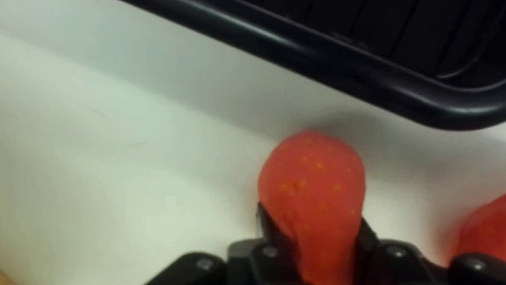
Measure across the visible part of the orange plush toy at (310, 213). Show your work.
True size: about 3.1 cm
Opposite edges: (265, 207), (359, 221)
Apparent size = sqrt((359 - 265)^2 + (221 - 207)^2) = 95 px
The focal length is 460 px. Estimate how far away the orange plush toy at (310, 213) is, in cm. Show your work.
Depth = focal length * true size / apparent size = 460 * 3.1 / 95 = 15.0 cm
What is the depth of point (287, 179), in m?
0.15
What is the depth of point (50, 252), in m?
0.20
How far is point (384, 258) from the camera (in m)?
0.12
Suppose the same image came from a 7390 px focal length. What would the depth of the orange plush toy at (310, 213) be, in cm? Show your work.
Depth = focal length * true size / apparent size = 7390 * 3.1 / 95 = 241.1 cm
